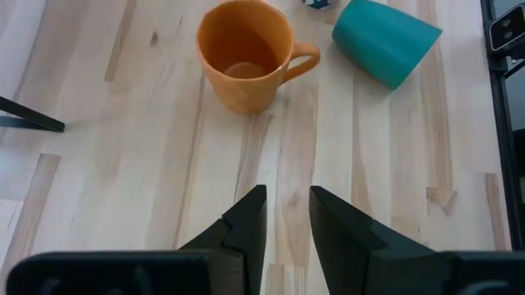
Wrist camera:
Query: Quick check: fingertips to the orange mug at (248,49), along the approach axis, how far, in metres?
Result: 0.229 m
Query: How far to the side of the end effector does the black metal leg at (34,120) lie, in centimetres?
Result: 23.7 cm to the left
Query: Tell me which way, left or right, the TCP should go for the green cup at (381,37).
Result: right
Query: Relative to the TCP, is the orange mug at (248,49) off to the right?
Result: no
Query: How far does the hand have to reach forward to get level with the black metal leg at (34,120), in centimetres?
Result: 15.5 cm
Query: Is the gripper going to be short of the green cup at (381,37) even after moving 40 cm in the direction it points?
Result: no
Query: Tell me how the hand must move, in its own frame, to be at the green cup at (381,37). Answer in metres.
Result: 0.114 m to the right / 0.072 m up / 0.209 m forward
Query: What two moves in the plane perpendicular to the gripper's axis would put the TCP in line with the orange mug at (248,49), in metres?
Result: 0.029 m to the left / 0.060 m up
